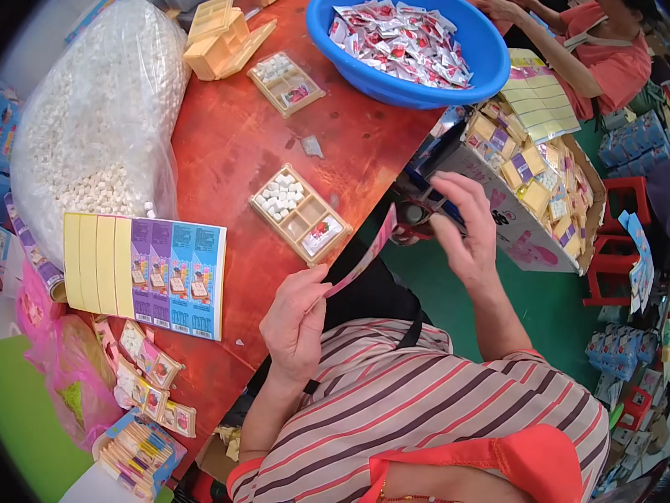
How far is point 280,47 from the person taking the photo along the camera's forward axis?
1.225 feet

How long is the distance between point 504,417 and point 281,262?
0.335 metres

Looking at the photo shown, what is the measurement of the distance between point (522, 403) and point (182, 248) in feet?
1.503

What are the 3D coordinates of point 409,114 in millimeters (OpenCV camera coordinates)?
(120, -226, 370)

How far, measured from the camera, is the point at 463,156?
20.63 inches

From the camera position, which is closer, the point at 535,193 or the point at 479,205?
the point at 479,205

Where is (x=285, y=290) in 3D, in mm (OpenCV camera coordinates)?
(-48, 37, 248)

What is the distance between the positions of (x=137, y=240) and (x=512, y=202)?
2.530 ft

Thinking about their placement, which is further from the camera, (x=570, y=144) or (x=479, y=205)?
(x=570, y=144)

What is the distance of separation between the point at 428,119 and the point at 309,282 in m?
0.327

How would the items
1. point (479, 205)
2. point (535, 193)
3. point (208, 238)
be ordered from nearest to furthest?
point (479, 205), point (208, 238), point (535, 193)

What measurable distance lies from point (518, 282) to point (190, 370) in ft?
5.276

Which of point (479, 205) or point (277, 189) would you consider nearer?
point (479, 205)

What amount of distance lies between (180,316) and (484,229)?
0.430m

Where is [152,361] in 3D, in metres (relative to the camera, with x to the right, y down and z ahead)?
(-0.326, 0.189, 0.341)

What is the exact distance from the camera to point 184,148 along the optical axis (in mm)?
367

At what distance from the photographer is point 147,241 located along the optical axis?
327 millimetres

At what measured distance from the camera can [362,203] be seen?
36.7 centimetres

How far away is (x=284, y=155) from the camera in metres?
0.370

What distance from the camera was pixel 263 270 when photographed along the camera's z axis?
363 millimetres

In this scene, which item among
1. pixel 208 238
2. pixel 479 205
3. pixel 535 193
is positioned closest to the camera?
pixel 479 205

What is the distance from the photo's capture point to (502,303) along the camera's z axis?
270 millimetres

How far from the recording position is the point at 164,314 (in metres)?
0.344
